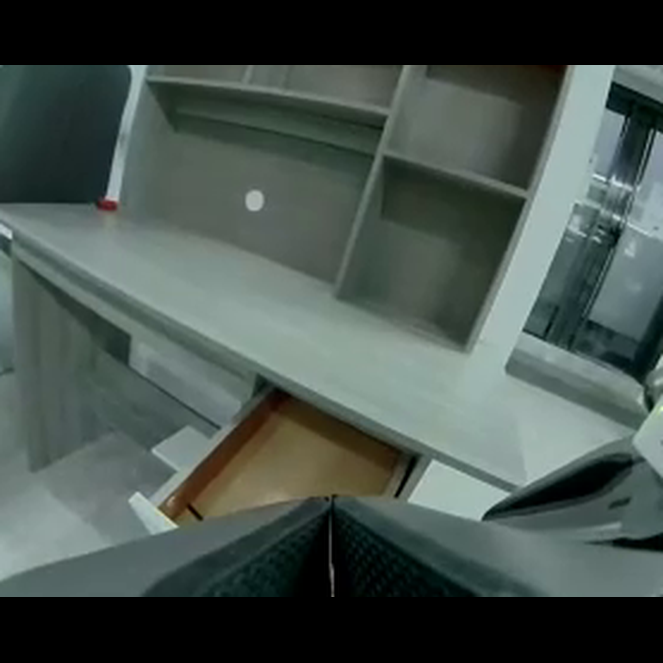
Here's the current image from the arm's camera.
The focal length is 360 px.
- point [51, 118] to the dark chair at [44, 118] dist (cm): 1.8
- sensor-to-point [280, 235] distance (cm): 79.3
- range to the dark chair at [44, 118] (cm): 60.6
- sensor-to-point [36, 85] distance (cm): 54.5
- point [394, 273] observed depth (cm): 71.8
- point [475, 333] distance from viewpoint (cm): 57.8
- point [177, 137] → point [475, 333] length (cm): 85.0
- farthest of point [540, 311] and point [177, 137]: point [540, 311]
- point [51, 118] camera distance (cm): 62.1
